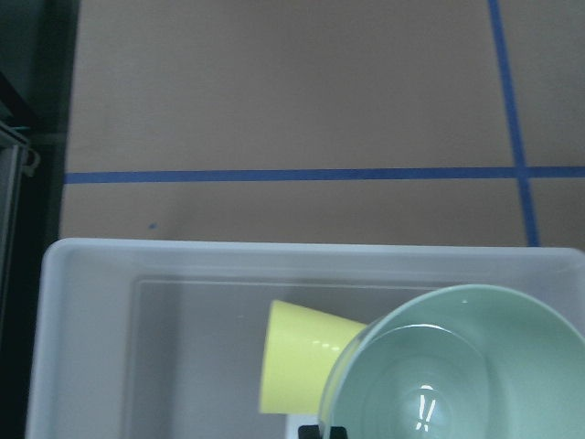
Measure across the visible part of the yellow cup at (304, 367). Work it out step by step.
Physical size ≈ 6.8 cm
Endpoints: (293, 414), (319, 311)
Apparent size = √((319 − 293)² + (414 − 311)²) = 106 px
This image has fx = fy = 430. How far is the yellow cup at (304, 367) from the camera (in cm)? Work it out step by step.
Distance = focal length × physical size ÷ apparent size = 430 × 6.8 ÷ 106 = 27.6 cm
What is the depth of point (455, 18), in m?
0.401
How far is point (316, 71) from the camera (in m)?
0.391
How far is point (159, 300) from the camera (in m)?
0.346
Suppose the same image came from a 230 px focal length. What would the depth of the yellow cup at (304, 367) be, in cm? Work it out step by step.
Distance = focal length × physical size ÷ apparent size = 230 × 6.8 ÷ 106 = 14.8 cm
